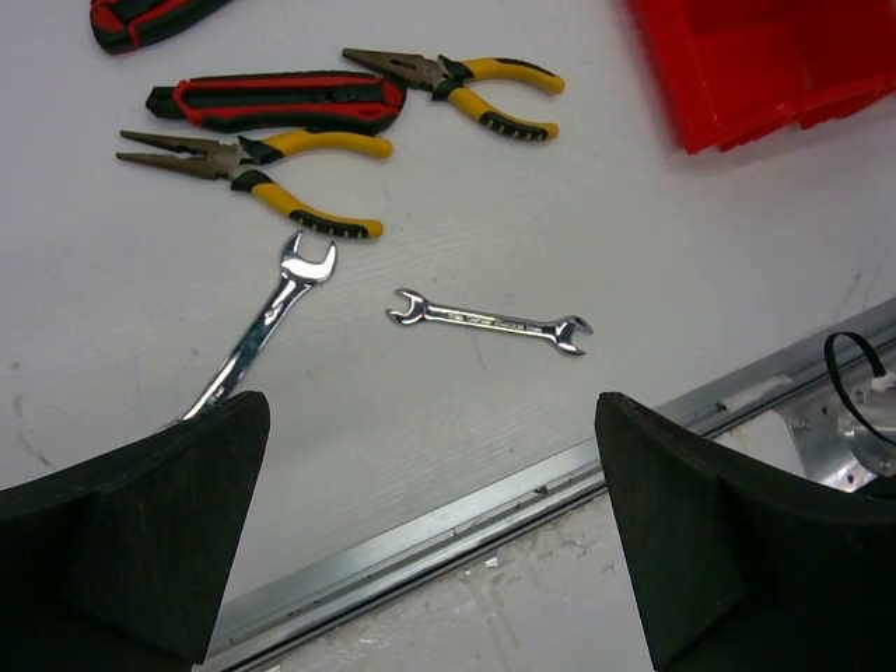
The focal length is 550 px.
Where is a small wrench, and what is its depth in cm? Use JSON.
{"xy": [490, 321], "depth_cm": 38.0}
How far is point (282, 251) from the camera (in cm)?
34.4
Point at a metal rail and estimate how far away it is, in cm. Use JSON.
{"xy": [462, 511], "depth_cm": 36.0}
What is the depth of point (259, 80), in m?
0.338
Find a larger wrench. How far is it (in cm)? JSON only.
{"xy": [266, 322], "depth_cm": 33.6}
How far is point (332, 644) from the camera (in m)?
0.323
